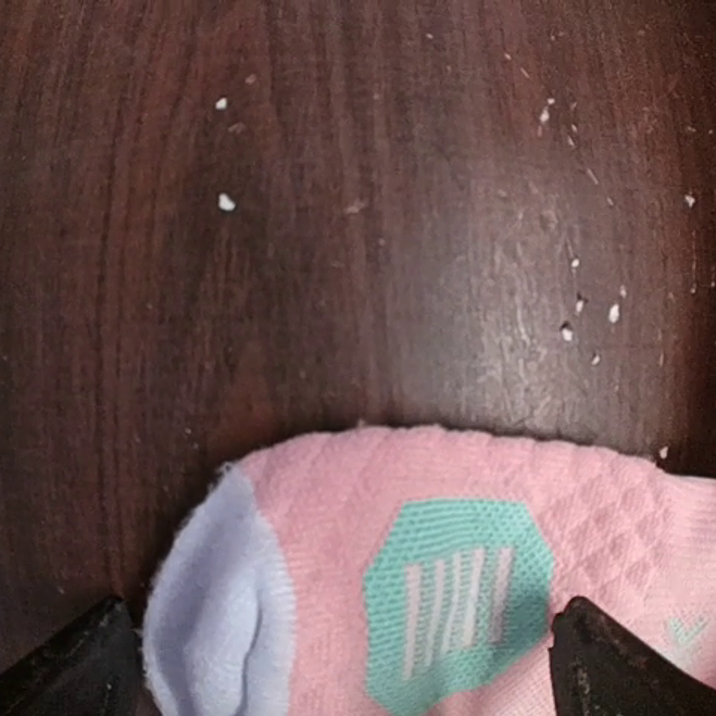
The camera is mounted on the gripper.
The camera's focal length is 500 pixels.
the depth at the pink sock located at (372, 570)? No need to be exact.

9 centimeters

